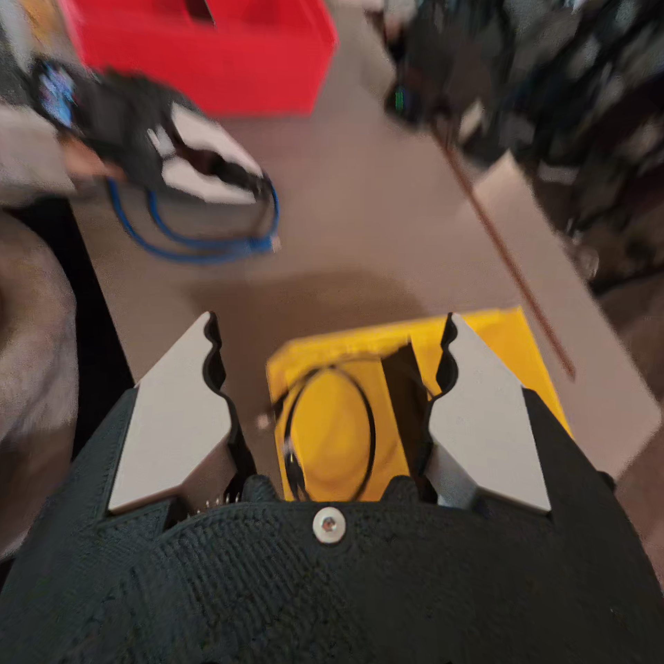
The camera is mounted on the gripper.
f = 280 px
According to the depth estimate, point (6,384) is 23.3 cm from the camera.
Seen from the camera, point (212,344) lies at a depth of 10.4 cm.
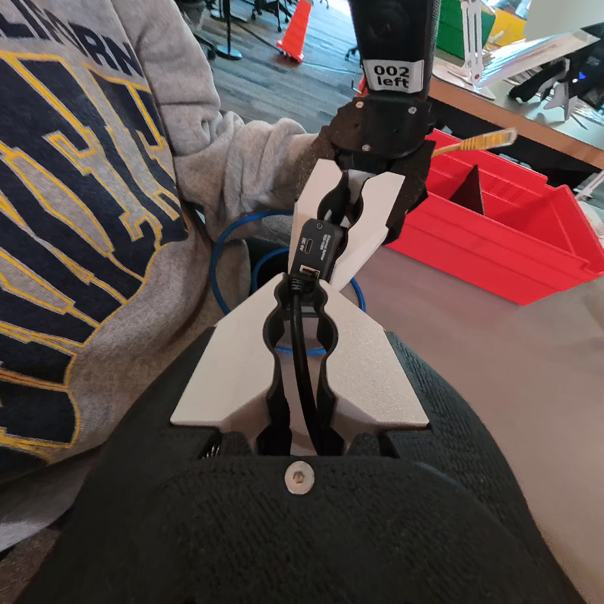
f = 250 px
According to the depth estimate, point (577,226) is 36.2 cm from the camera.
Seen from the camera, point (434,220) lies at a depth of 31.9 cm.
